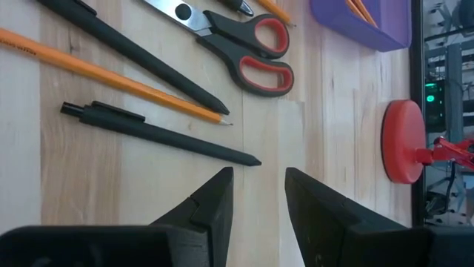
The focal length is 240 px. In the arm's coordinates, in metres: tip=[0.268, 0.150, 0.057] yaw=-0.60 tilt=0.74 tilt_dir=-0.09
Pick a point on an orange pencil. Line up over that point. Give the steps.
Orange pencil: pixel (111, 74)
Where the gripper would land: (185, 159)
Offset right in the image ≈ -0.048 m
Offset up in the image ≈ 0.053 m
Image right, in the arm's axes = (cos(yaw), sin(yaw)) = (cos(-0.60), sin(-0.60)) = (0.825, -0.565)
Image up, in the arm's axes = (-sin(yaw), cos(yaw)) = (0.565, 0.825)
Move = offset right · image right + offset up · image up = -0.048 · (0.825, -0.565) + 0.053 · (0.565, 0.825) = (-0.010, 0.071) m
New position = tip + move = (0.268, 0.150) + (-0.010, 0.071) = (0.258, 0.221) m
Length of the move = √((-0.010)² + 0.071²) = 0.072 m
Lined up already (within 0.02 m)? 0.072 ≥ 0.02, so no
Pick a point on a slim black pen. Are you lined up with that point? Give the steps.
Slim black pen: pixel (160, 133)
Where the gripper would land: (185, 159)
Offset right in the image ≈ -0.021 m
Offset up in the image ≈ 0.018 m
Image right, in the arm's axes = (cos(yaw), sin(yaw)) = (cos(-0.60), sin(-0.60)) = (0.825, -0.565)
Image up, in the arm's axes = (-sin(yaw), cos(yaw)) = (0.565, 0.825)
Move = offset right · image right + offset up · image up = -0.021 · (0.825, -0.565) + 0.018 · (0.565, 0.825) = (-0.007, 0.027) m
New position = tip + move = (0.268, 0.150) + (-0.007, 0.027) = (0.261, 0.177) m
Length of the move = √((-0.007)² + 0.027²) = 0.028 m
Lined up (within 0.02 m)? 0.028 ≥ 0.02, so no
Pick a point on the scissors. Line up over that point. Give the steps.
Scissors: pixel (244, 51)
Where the gripper would land: (185, 159)
Offset right in the image ≈ 0.049 m
Offset up in the image ≈ 0.084 m
Image right, in the arm's axes = (cos(yaw), sin(yaw)) = (cos(-0.60), sin(-0.60)) = (0.825, -0.565)
Image up, in the arm's axes = (-sin(yaw), cos(yaw)) = (0.565, 0.825)
Move = offset right · image right + offset up · image up = 0.049 · (0.825, -0.565) + 0.084 · (0.565, 0.825) = (0.088, 0.042) m
New position = tip + move = (0.268, 0.150) + (0.088, 0.042) = (0.356, 0.192) m
Length of the move = √(0.088² + 0.042²) = 0.098 m
Lined up already (within 0.02 m)? 0.098 ≥ 0.02, so no
